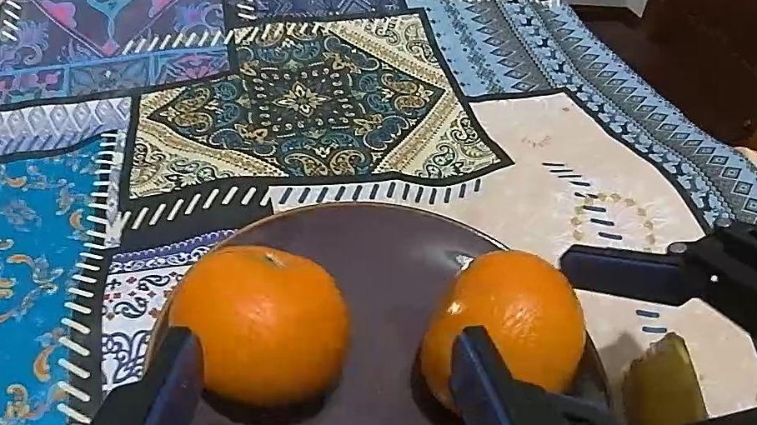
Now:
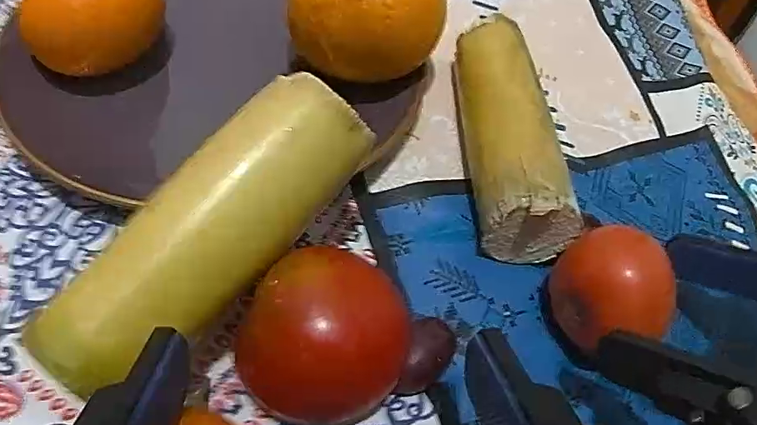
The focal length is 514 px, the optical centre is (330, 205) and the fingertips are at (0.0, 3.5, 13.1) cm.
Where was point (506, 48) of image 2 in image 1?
[682, 386]
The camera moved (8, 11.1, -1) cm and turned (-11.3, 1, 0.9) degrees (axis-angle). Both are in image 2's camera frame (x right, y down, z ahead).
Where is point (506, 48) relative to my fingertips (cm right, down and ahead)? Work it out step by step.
Match in image 1: (682, 386)
Lens distortion: too large to triangulate
Depth by eye ~ 20.6 cm
Right of the camera ~ 7.6 cm
Down from the camera ~ -6.8 cm
From the fingertips = (right, down, depth) - fingertips = (7.6, -6.8, 20.6) - (0.0, 3.5, 13.1) = (7.6, -10.3, 7.5) cm
Would the fingertips close on that exact spot? no
